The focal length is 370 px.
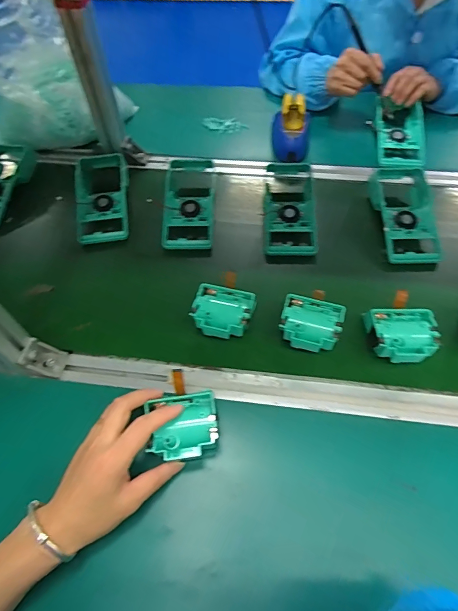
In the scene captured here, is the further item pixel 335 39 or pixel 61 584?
pixel 335 39

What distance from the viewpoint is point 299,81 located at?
0.765 meters

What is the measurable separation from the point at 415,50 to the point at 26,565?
3.587 feet

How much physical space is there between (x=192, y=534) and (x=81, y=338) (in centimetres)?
28.9

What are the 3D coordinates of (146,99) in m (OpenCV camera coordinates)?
(-0.345, -0.859, 1.561)

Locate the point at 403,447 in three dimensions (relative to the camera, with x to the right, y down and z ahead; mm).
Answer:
(194, 159, 417)

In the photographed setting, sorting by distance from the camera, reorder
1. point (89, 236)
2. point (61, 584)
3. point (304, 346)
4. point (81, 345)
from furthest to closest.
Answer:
point (89, 236), point (81, 345), point (304, 346), point (61, 584)

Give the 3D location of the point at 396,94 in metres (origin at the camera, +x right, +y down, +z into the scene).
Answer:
(0.331, -0.417, 0.740)

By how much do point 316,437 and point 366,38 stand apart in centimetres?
85.9

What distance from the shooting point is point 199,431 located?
0.388 meters

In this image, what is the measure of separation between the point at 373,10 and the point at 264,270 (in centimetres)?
62.3

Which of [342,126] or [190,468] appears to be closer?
[190,468]

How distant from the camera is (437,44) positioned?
808 mm

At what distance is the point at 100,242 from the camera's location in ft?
2.006

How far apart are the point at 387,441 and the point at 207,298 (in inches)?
10.81

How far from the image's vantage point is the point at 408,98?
740 millimetres

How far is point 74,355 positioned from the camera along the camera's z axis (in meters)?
0.486

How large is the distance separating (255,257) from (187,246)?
12.0cm

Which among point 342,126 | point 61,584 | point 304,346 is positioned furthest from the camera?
point 342,126

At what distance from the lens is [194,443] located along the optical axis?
1.265 ft

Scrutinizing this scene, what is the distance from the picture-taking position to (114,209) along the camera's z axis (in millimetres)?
644

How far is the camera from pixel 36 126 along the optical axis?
67.0cm

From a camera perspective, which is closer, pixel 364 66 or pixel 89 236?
pixel 89 236
